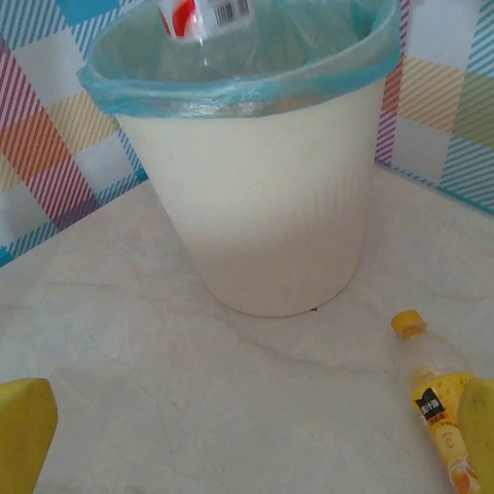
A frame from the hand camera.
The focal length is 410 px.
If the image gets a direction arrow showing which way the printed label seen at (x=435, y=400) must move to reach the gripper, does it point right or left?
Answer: Left
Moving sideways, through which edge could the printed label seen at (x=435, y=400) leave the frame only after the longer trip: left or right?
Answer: Left
